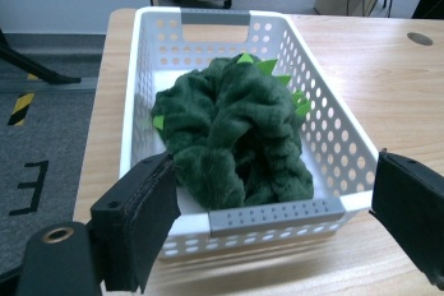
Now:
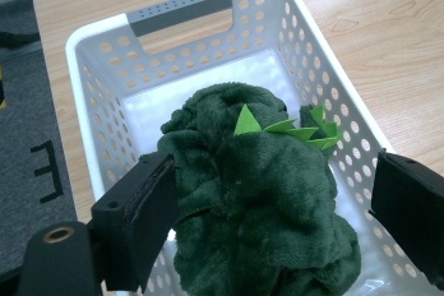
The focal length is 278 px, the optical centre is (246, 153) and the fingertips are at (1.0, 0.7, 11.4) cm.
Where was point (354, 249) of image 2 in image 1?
[307, 182]
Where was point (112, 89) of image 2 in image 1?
[151, 60]
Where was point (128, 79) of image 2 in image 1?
[163, 56]
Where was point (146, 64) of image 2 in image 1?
[180, 48]
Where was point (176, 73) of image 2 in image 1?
[198, 64]
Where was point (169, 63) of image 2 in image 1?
[196, 53]
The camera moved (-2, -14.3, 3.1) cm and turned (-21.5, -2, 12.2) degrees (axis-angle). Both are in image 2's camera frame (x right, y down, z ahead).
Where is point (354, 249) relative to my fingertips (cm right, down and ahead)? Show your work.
In image 1: (307, 182)
Lens distortion: small
Without the rotation = (307, 182) rotated by (21.5, 2, -12.2) degrees = (314, 61)
Disparity in y = 61 - 249 = -188 px
Pixels from centre = 61 - 153 = -92 px
Depth = (focal length · move down - pixels from centre · move ahead) / disparity = (278 · (-14.3) - (-92) · 3.1) / (-188) = (-3975.4 - (-285.2)) / (-188) = -3690.2 / (-188) = 19.6 cm
Right of the camera = (x - centre x) · depth / focal length = (354 - 246) · 19.6 / 278 = 7.6 cm
Down from the camera = (y - centre y) · depth / focal length = (249 - 153) · 19.6 / 278 = 6.8 cm
Offset = (right, down, depth) - fingertips = (7.6, 6.8, 19.6) - (1.0, 0.7, 11.4) = (6.6, 6.1, 8.2) cm
Is that point where the fingertips would close? no
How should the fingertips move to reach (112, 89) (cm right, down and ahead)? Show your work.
In image 1: (151, 60)
Lens distortion: small
Without the rotation = (151, 60) rotated by (21.5, 2, -12.2) degrees = (109, -48)
Disparity in y = -48 - 89 = -137 px
Pixels from centre = -48 - 153 = -201 px
Depth = (focal length · move down - pixels from centre · move ahead) / disparity = (278 · (-14.3) - (-201) · 3.1) / (-137) = (-3975.4 - (-623.1)) / (-137) = -3352.3 / (-137) = 24.5 cm
Right of the camera = (x - centre x) · depth / focal length = (112 - 246) · 24.5 / 278 = -11.8 cm
Down from the camera = (y - centre y) · depth / focal length = (89 - 153) · 24.5 / 278 = -5.6 cm
Offset = (right, down, depth) - fingertips = (-11.8, -5.6, 24.5) - (1.0, 0.7, 11.4) = (-12.8, -6.3, 13.1) cm
Is that point where the fingertips would close? no
